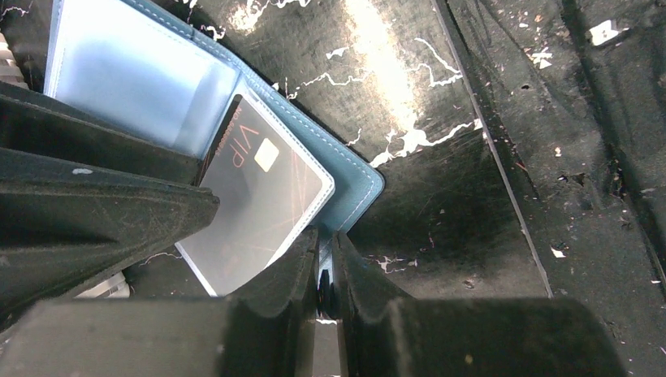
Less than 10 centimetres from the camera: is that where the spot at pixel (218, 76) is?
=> nope
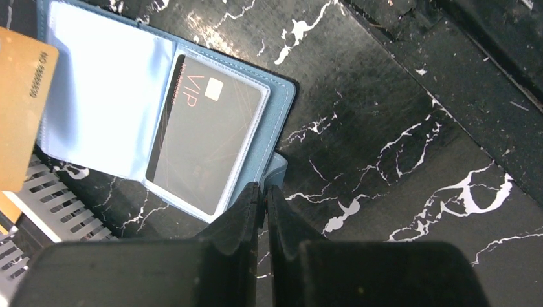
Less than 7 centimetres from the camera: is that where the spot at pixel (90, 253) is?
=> yep
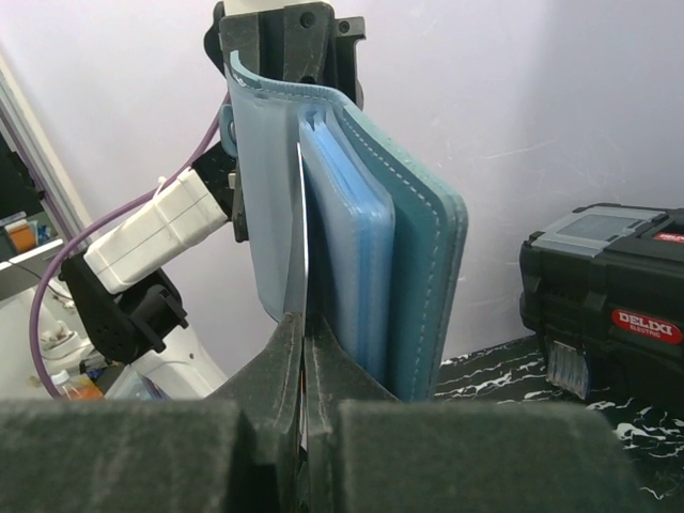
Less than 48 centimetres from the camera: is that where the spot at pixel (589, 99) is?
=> nope
